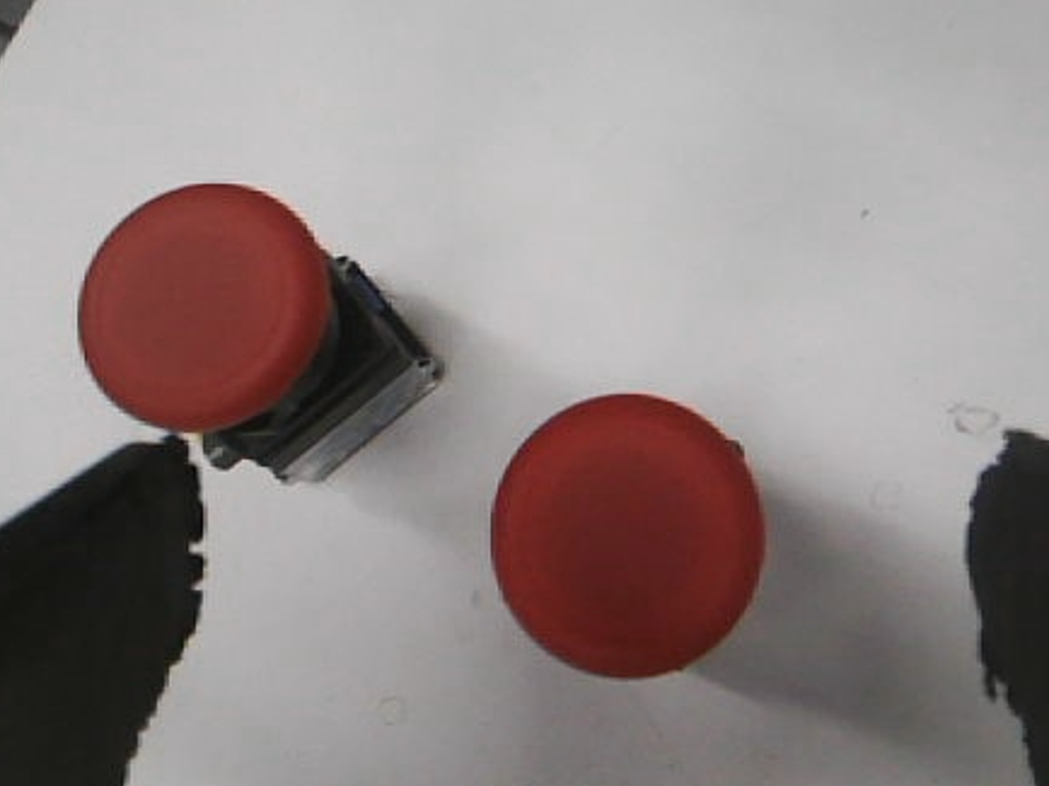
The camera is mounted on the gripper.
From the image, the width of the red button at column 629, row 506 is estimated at 4 cm.
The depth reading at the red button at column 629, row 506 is 17 cm.
